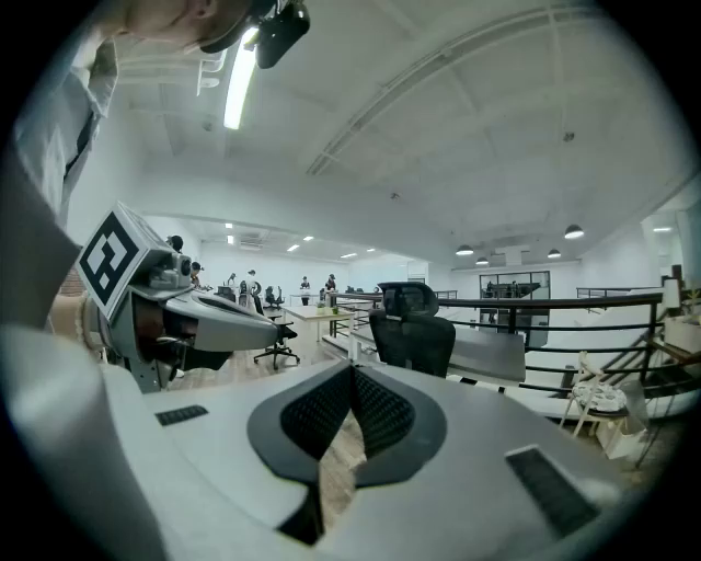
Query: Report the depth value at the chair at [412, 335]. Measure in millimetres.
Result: 711 millimetres
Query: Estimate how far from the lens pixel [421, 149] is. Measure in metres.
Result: 2.244 metres
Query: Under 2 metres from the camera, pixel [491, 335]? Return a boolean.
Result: true
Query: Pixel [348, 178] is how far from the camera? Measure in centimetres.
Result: 309.1 centimetres
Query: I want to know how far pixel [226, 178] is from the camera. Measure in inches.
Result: 81.8 inches
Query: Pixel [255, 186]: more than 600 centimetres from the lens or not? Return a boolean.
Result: false
